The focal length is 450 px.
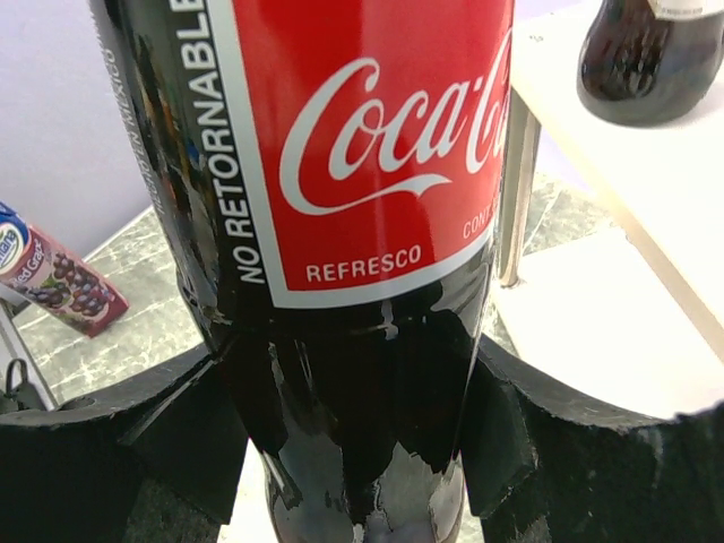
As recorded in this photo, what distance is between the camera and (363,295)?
0.214 feet

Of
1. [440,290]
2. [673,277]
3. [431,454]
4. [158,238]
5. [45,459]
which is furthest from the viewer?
[158,238]

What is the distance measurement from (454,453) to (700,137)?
19.7 centimetres

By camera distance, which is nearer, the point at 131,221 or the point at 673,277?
the point at 673,277

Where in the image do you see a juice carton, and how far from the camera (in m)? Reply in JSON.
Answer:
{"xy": [51, 272], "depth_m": 0.556}

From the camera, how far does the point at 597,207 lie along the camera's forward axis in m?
0.61

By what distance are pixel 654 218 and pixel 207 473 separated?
19.3cm

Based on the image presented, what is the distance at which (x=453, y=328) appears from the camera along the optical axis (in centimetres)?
7.9

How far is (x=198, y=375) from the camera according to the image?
9.4 cm

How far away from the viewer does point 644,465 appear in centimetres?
4.5

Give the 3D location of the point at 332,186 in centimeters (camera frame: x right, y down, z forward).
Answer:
(-0.5, -1.0, 5.6)

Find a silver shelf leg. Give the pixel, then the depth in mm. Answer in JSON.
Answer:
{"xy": [515, 192], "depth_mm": 375}

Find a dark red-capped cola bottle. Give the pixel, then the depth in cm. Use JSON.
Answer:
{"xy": [339, 226], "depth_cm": 5.9}

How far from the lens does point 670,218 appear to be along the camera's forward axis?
18.6 cm

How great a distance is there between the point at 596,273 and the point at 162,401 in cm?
49.8

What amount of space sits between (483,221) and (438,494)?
2.95 inches

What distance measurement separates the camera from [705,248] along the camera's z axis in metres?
0.18

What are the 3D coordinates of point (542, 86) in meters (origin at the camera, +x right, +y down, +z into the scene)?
(0.096, -0.102, 0.247)

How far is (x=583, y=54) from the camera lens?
222 millimetres

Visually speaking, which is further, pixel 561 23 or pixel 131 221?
pixel 131 221
